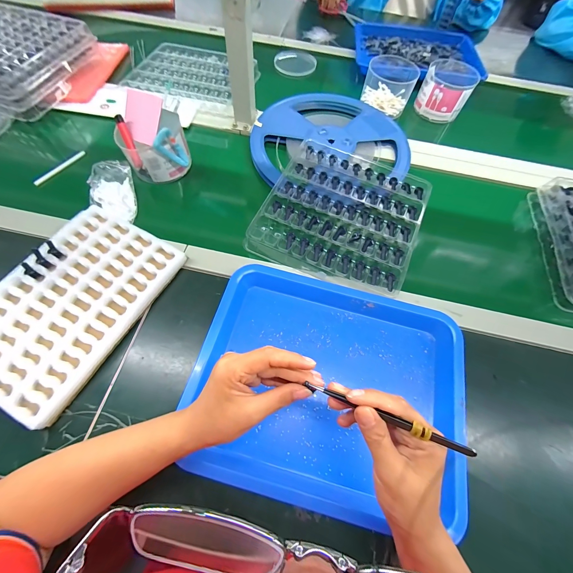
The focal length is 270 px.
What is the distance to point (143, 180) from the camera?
1.693 feet

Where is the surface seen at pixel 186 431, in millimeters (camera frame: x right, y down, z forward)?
(-92, 133, 248)

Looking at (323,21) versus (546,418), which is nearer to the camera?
(546,418)

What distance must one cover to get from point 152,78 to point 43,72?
0.20m

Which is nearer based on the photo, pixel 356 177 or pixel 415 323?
pixel 415 323

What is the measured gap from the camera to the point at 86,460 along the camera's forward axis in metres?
0.26

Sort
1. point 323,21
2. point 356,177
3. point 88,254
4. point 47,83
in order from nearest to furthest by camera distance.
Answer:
1. point 88,254
2. point 356,177
3. point 47,83
4. point 323,21

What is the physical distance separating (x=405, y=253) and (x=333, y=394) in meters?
0.28

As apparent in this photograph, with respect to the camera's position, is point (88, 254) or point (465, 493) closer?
point (465, 493)

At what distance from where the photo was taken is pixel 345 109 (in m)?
0.60

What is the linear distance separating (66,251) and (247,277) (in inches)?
10.98

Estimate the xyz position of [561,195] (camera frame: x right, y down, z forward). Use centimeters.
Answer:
(50.3, -16.7, 49.6)

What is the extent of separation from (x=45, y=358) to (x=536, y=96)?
162.0 centimetres

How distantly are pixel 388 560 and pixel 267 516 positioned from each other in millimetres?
135

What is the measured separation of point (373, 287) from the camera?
1.343 ft

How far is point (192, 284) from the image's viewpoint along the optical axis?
43.1 cm

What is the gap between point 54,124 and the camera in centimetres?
61.0

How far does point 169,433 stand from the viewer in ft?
0.82

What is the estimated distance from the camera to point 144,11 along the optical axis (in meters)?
0.81

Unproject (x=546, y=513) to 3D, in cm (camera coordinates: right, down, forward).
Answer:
(29.7, 25.9, 31.0)

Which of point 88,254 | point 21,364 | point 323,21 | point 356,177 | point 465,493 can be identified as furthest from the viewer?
point 323,21

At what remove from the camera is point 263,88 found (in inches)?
27.11

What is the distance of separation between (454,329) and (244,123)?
55.6cm
